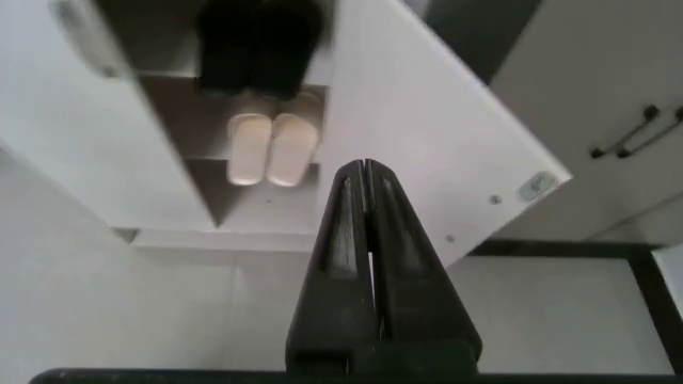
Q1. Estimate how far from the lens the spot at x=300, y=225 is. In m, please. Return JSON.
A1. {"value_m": 0.876}

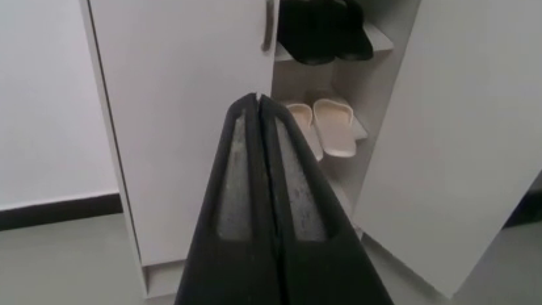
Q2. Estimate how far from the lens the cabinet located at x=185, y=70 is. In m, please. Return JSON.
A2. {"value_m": 0.573}

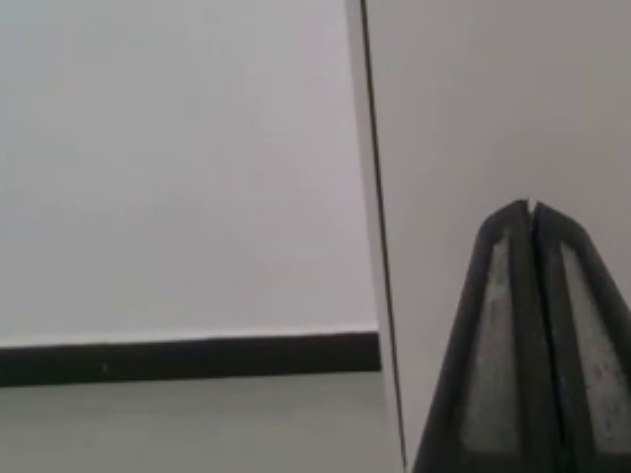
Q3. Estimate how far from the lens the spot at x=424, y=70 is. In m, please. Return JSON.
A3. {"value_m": 0.451}

